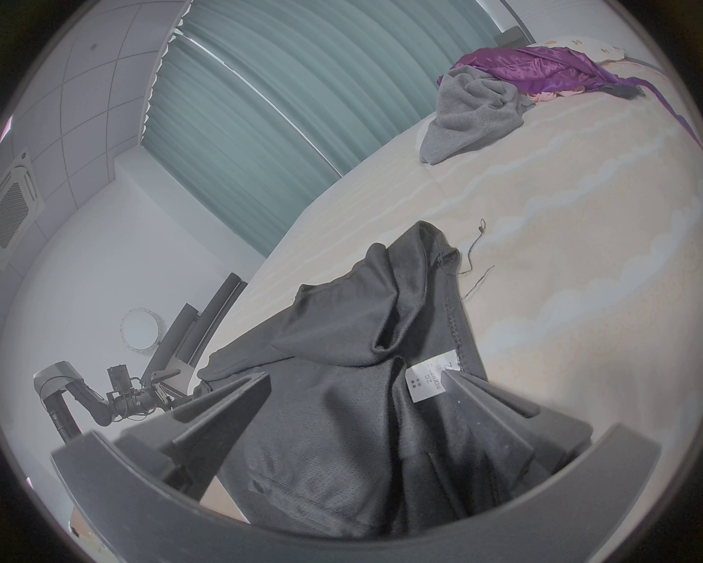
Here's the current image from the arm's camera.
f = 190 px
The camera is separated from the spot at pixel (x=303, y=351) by 6.5 inches.
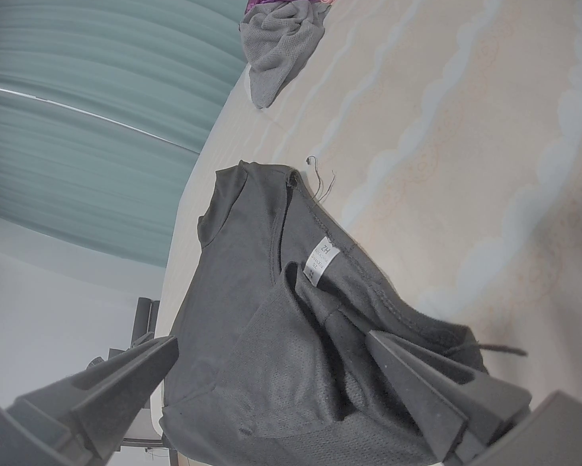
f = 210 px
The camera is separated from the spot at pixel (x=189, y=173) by 65.2 inches.
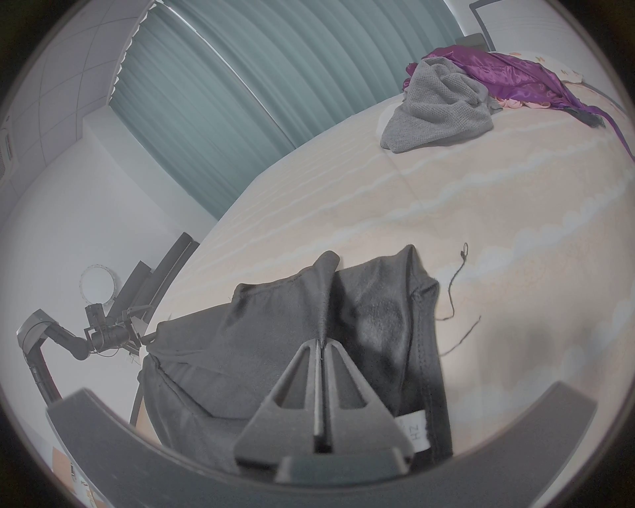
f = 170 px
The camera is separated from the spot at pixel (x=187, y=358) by 7.3 inches.
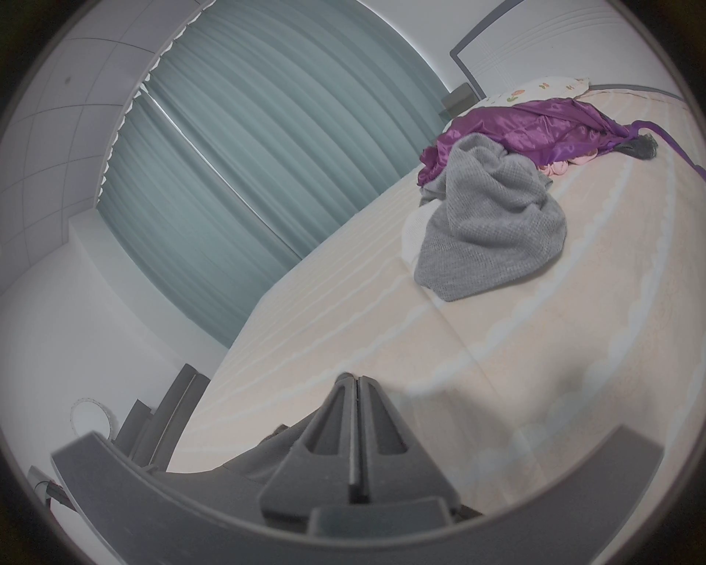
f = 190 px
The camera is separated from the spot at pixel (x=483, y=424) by 3.6 inches.
